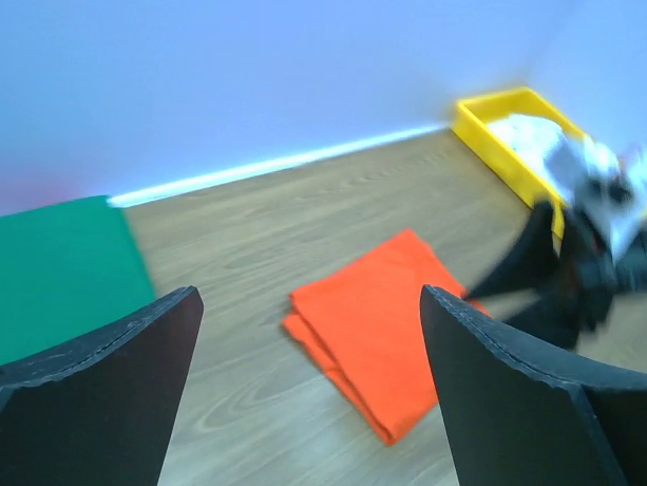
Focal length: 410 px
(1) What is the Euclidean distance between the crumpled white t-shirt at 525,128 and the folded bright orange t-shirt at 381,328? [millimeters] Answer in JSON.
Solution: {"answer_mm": 550}
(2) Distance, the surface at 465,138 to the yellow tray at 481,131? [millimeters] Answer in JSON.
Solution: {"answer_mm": 46}
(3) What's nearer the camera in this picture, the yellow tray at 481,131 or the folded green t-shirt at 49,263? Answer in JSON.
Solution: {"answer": "folded green t-shirt"}
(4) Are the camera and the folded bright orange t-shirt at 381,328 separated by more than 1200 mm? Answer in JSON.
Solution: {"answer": false}
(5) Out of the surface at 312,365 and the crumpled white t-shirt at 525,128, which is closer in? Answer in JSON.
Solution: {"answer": "surface at 312,365"}
